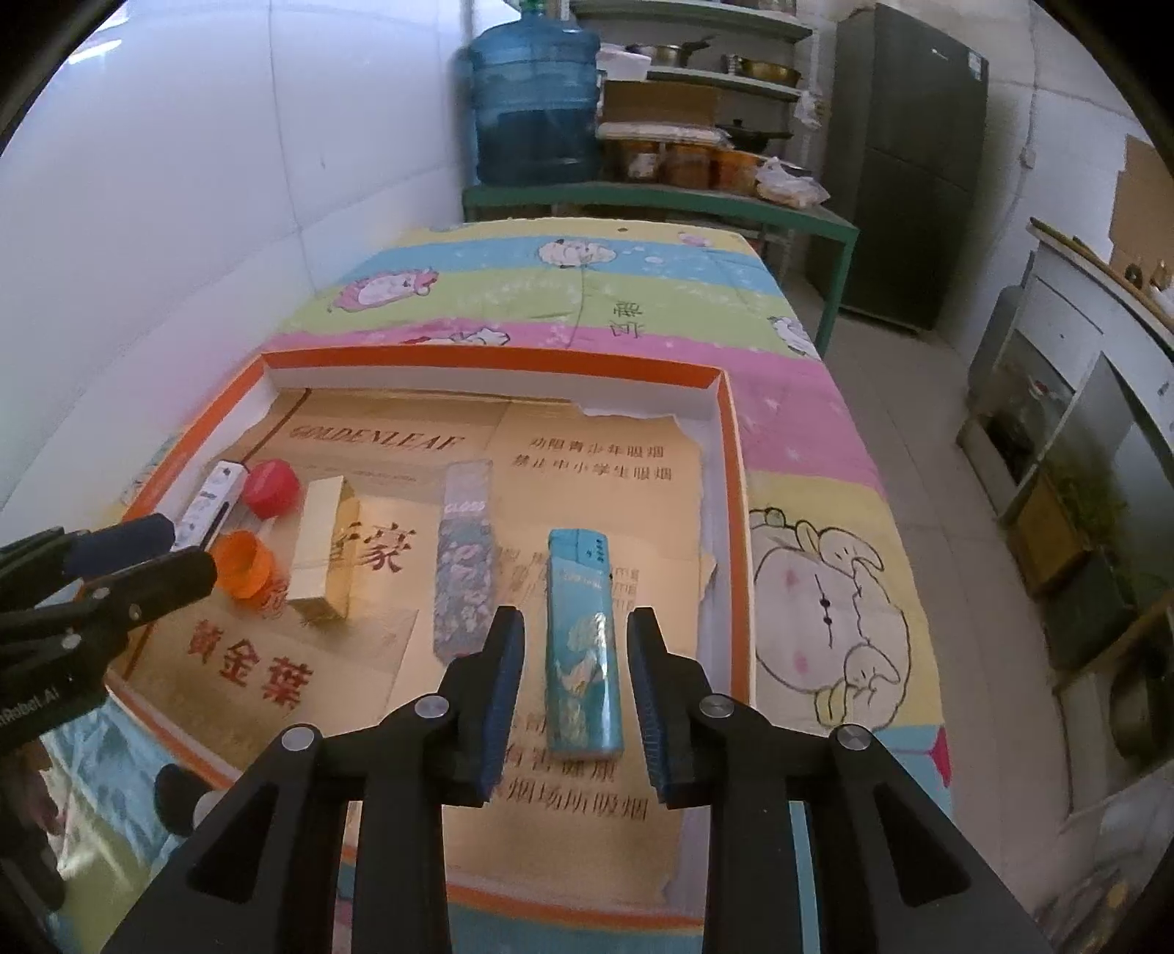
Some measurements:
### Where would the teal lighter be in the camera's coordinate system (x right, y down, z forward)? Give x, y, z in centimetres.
(0.2, 4.4, 14.1)

